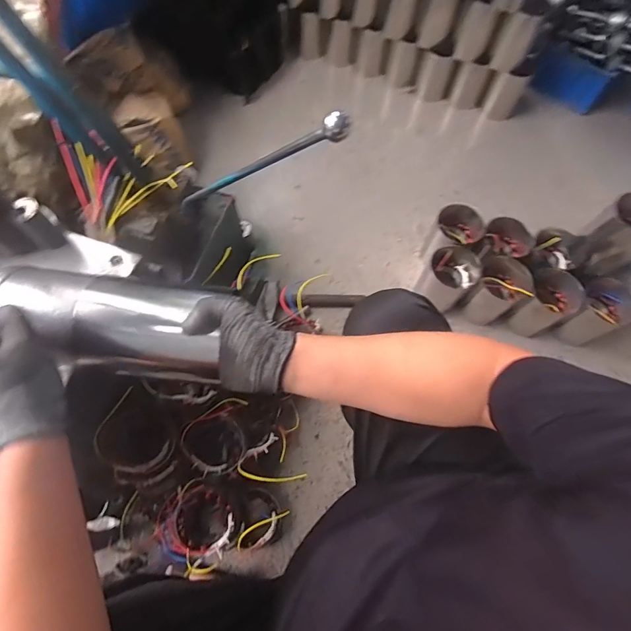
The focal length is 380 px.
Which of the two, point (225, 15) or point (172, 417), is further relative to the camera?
point (225, 15)

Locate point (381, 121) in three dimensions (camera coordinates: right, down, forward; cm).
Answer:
(24.2, -70.8, 138.9)

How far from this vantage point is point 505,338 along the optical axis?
3.441ft

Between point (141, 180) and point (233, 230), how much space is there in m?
0.306

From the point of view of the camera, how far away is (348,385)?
0.404 metres

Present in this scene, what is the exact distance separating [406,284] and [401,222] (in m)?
0.212

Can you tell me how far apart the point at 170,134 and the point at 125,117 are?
138mm

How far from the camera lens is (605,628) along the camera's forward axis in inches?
6.99

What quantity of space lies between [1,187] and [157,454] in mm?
552

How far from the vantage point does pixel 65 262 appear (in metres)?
0.594

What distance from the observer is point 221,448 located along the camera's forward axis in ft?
2.661

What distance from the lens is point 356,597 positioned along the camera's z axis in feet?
1.093

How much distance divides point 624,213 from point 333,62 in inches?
44.03

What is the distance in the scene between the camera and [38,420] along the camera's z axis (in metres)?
0.345

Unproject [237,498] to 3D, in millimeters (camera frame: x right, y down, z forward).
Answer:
(-159, 370, 771)

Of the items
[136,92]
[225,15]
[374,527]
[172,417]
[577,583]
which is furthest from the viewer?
[225,15]

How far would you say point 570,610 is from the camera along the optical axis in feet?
0.624

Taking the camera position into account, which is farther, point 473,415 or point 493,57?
point 493,57

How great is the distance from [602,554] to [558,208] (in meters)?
1.548

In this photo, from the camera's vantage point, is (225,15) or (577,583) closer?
(577,583)

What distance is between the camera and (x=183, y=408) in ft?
2.471

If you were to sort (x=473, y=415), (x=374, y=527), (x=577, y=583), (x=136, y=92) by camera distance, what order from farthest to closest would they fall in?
(x=136, y=92), (x=473, y=415), (x=374, y=527), (x=577, y=583)

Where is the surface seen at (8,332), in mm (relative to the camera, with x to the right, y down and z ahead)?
(-287, 16, 356)
